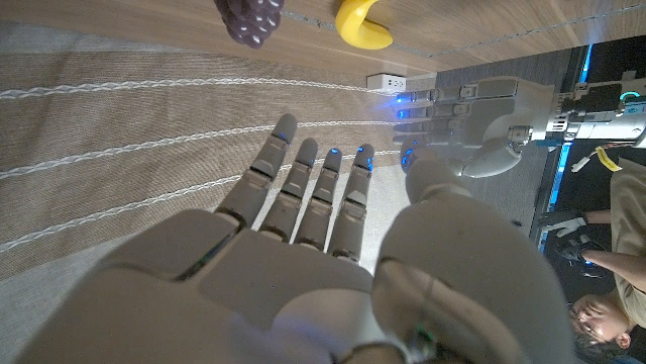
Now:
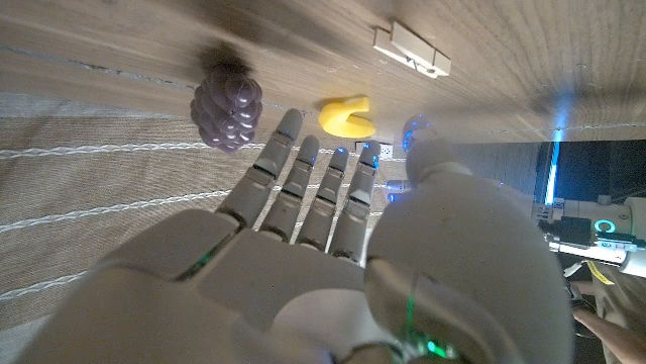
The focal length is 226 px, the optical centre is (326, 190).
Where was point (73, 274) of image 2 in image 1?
[120, 206]
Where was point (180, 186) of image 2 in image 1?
[200, 123]
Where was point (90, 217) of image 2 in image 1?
[125, 154]
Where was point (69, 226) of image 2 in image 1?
[108, 163]
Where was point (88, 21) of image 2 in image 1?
out of view
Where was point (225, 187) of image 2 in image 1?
[242, 125]
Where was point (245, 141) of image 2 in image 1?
[272, 26]
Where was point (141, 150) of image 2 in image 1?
[160, 86]
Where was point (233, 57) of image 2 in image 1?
out of view
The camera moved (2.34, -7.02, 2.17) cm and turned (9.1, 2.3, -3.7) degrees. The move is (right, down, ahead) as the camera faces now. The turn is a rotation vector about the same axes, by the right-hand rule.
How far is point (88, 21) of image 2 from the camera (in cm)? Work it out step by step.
In image 1: out of view, so can't triangulate
Depth by eye ≈ 14.5 cm
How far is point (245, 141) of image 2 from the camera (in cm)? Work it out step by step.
In image 1: (272, 26)
Lens distortion: small, but non-square pixels can throw off triangulation
Depth by eye ≈ 21.4 cm
